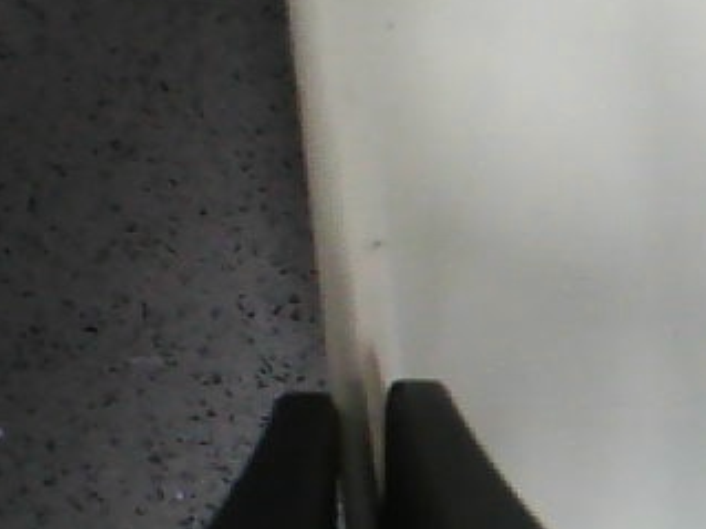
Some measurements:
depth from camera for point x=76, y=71 24.8 cm
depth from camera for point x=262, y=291 24.8 cm
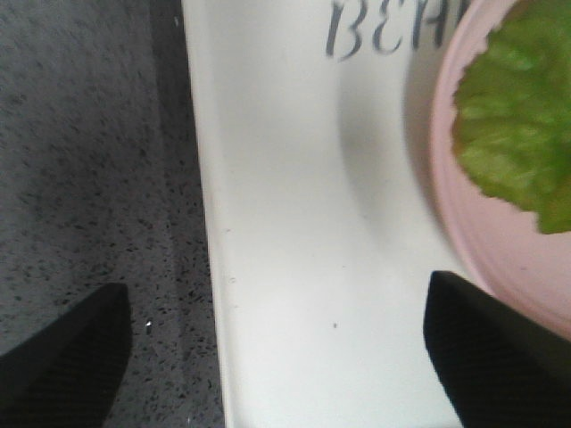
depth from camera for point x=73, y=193 19.1 cm
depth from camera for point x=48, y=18 19.7 cm
